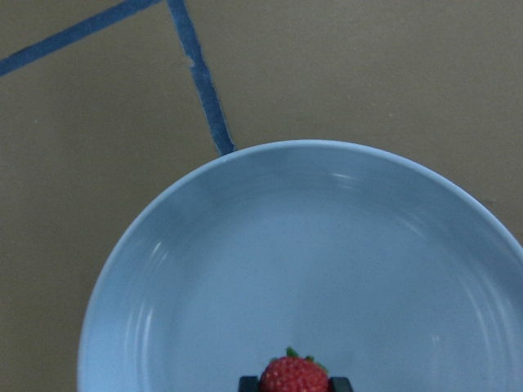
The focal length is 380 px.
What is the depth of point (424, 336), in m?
0.169
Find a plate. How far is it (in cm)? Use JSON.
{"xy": [338, 251], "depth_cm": 17.8}
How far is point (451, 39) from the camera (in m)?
0.181
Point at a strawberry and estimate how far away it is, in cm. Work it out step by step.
Location: (289, 373)
Edges: (265, 369), (325, 369)
Size in pixels = 325 - 265 = 60 px
Real size ~ 2.4 cm
Depth = focal length * real size / size in pixels = 380 * 2.4 / 60 = 15.2 cm
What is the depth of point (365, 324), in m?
0.173
